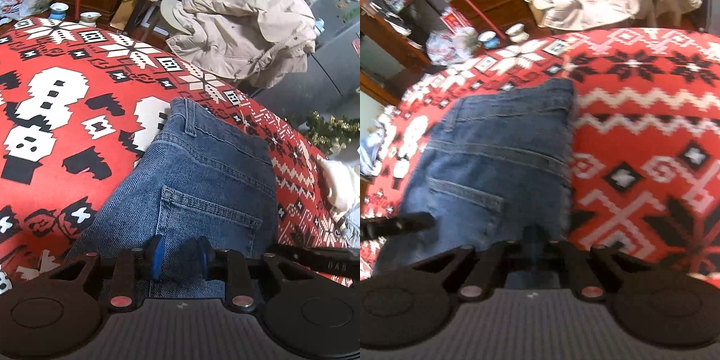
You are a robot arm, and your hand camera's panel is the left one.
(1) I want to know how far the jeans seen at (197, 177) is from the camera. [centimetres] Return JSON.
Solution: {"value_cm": 18.8}
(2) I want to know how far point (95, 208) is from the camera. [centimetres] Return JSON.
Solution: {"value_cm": 15.2}
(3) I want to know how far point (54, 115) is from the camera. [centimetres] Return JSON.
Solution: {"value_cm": 16.4}
